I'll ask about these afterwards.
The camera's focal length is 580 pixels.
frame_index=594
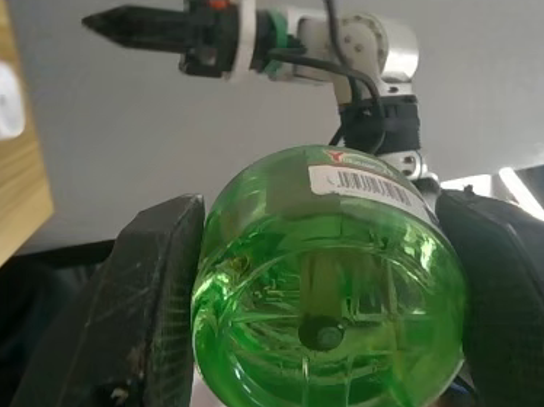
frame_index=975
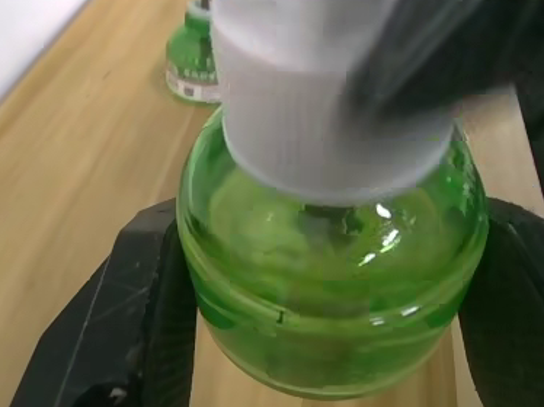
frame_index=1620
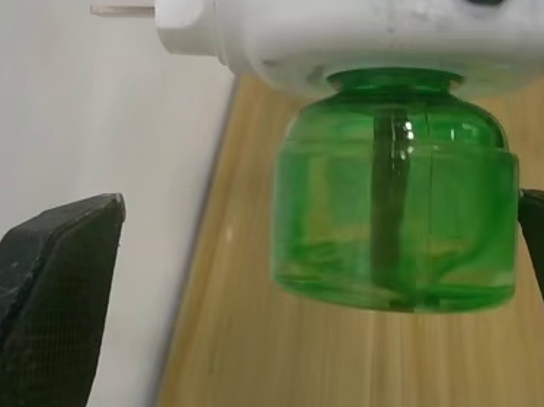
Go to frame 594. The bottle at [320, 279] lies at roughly 8.3 centimetres from the camera.
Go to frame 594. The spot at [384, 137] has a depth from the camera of 39.6 centimetres.
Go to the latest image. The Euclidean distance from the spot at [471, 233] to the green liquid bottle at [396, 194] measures 1.3 centimetres.
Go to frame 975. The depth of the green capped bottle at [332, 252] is 6.7 centimetres.
